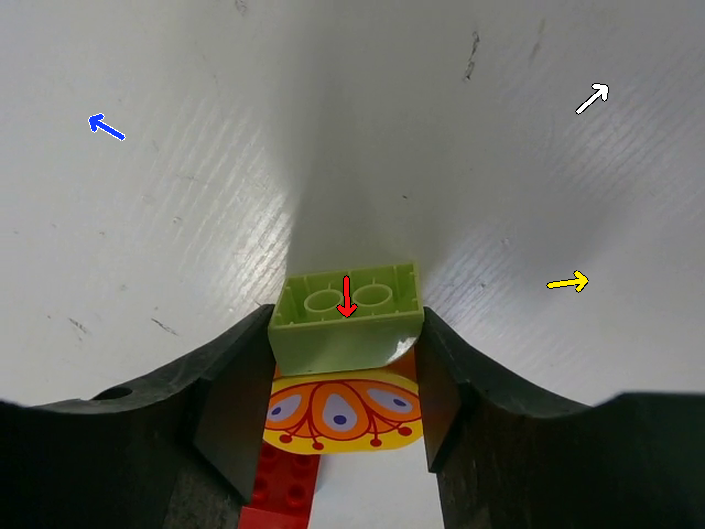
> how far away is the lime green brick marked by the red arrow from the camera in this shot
The distance from the camera to the lime green brick marked by the red arrow is 5.2 inches.
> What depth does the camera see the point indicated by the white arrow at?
Looking through the camera, the point indicated by the white arrow is about 4.7 inches away.
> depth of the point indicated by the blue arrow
The point indicated by the blue arrow appears at a camera distance of 5.2 inches.
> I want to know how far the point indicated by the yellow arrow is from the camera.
The distance between the lens and the point indicated by the yellow arrow is 5.9 inches.
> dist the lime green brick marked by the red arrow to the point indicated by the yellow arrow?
The straight-line distance between the lime green brick marked by the red arrow and the point indicated by the yellow arrow is 3.3 inches.
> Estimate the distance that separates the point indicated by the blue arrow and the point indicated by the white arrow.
The segment joining the point indicated by the blue arrow and the point indicated by the white arrow has a length of 6.0 inches.
